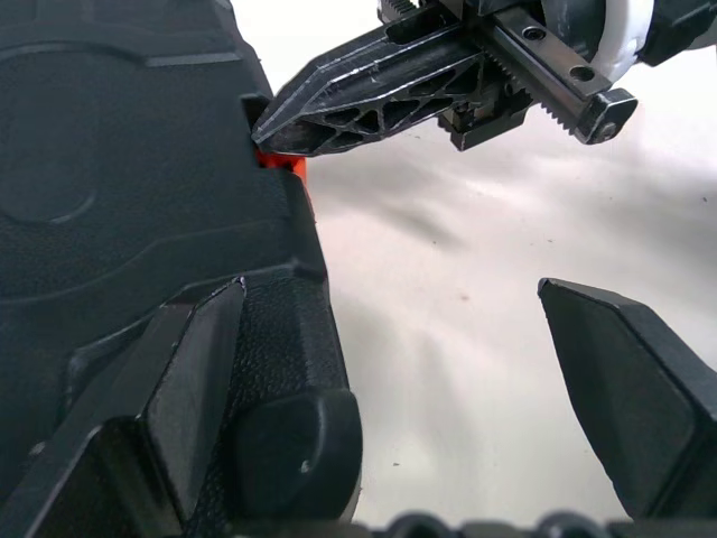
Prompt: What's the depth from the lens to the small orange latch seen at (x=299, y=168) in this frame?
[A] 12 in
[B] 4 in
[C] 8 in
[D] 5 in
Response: D

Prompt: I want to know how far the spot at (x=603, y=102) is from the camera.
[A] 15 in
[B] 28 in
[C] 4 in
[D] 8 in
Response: C

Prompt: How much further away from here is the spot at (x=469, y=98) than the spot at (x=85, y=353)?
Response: 2 in

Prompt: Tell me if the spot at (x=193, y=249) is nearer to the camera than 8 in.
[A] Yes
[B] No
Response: A

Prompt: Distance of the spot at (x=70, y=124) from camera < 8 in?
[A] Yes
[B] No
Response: A

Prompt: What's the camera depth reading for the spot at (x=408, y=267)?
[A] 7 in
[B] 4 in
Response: A

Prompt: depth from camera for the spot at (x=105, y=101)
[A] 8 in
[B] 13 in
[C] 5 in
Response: C

